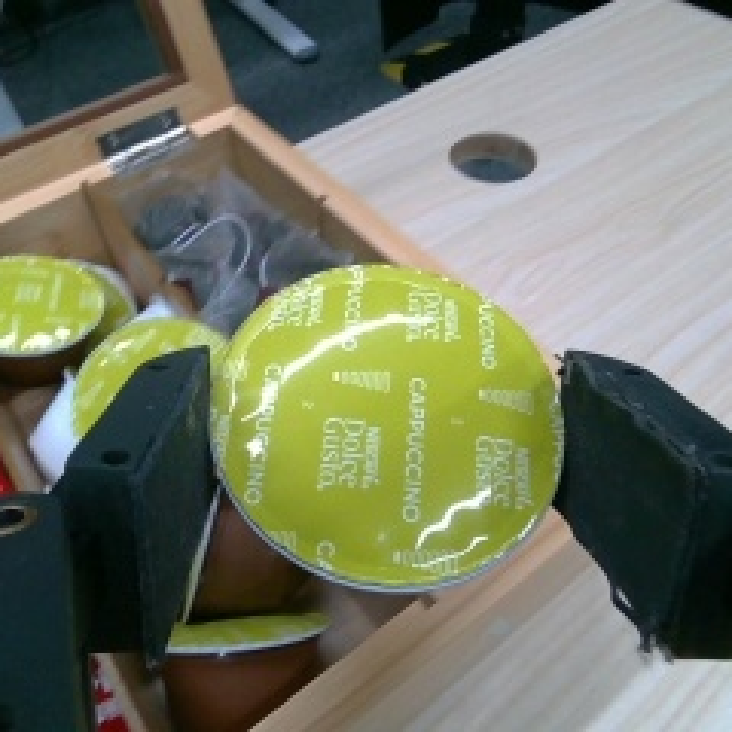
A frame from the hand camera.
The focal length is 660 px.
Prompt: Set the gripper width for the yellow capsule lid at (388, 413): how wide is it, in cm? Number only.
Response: 4.5

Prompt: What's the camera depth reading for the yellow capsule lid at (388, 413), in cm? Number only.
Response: 8.3

